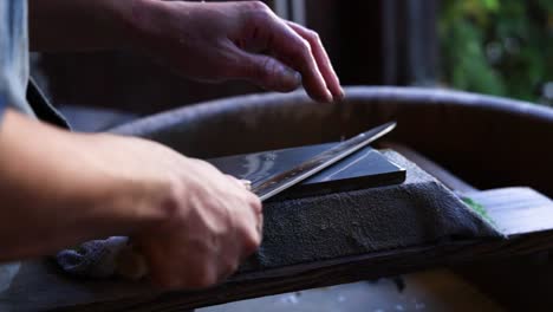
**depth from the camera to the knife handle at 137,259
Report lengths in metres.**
Its depth is about 0.844 m.

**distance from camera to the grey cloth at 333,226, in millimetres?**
923 mm.

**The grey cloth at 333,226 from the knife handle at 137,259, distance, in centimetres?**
Best guess: 17.3 cm.

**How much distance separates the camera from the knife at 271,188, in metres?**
That's 0.902 m.

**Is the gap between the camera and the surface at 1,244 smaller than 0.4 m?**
no

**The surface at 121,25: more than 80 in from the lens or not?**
no

